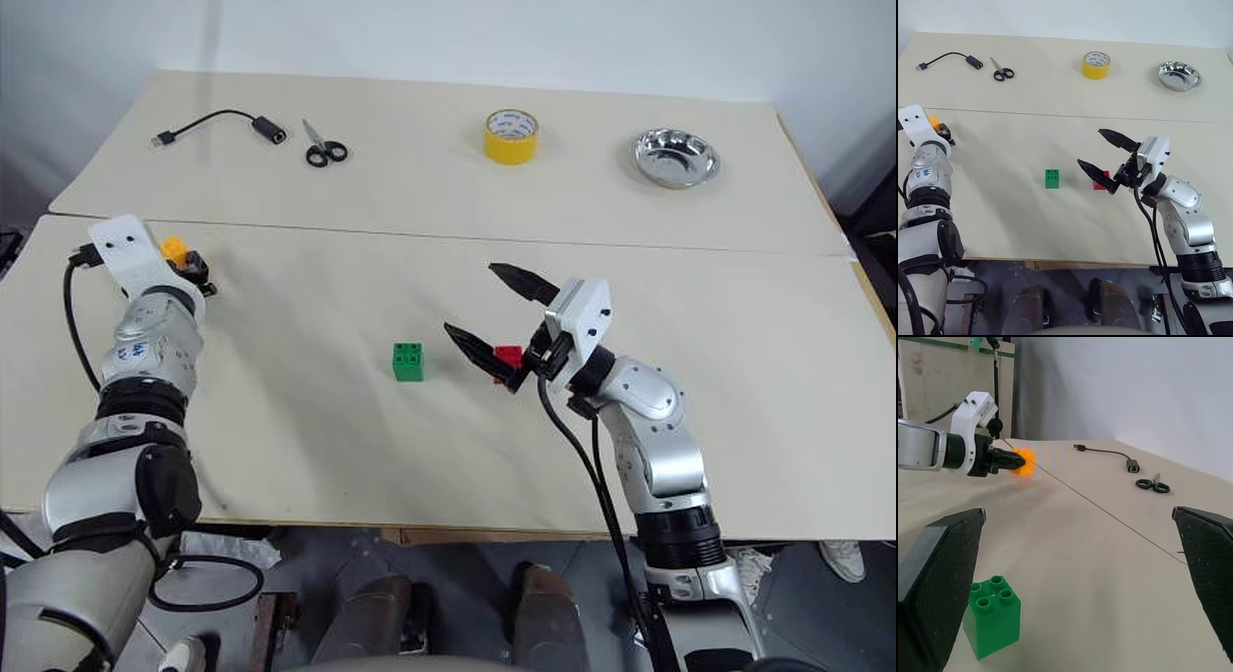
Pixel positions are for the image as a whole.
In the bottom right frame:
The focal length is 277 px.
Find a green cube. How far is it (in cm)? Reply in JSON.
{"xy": [991, 615], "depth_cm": 17.5}
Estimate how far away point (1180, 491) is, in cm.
54.1
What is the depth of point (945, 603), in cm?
6.9
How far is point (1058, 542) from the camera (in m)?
0.327
